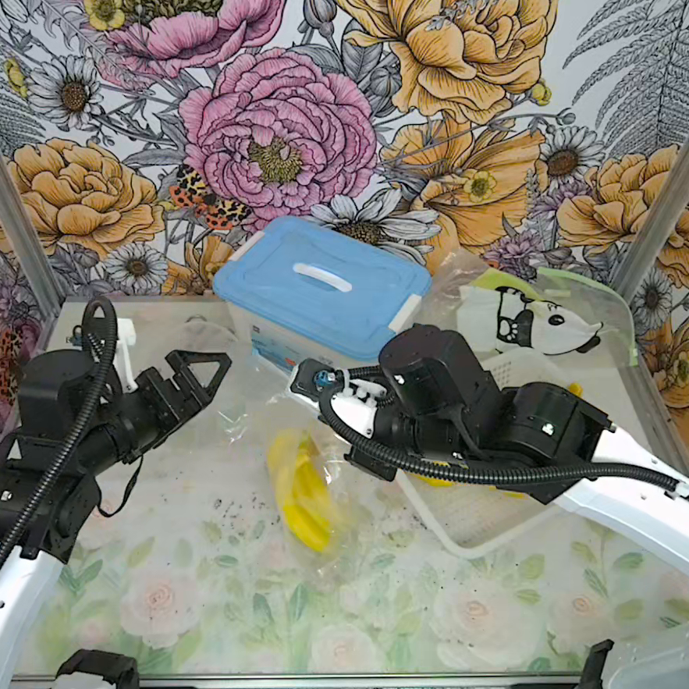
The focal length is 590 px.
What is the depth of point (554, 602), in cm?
85.2
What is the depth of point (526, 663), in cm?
80.5
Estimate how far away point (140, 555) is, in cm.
89.8
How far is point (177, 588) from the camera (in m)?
0.863
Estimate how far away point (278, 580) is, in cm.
87.2
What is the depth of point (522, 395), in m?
0.479
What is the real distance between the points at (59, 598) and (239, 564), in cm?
26.3
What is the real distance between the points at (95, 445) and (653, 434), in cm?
95.4
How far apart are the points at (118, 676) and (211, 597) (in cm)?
21.6
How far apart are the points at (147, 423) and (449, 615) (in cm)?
53.0
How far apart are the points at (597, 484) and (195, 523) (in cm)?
65.4
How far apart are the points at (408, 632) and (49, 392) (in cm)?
60.5
